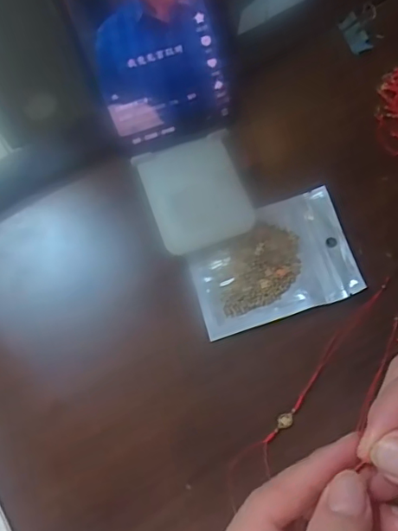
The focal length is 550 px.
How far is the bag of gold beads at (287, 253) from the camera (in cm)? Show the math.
Edge pixels: (195, 291), (346, 236)
True span ≈ 10.9 cm
Span in the image = sqrt((346 - 195)^2 + (291 - 236)^2) = 161 px
Distance from the camera = focal length * true span / span in the image = 550 * 10.9 / 161 = 37.2 cm
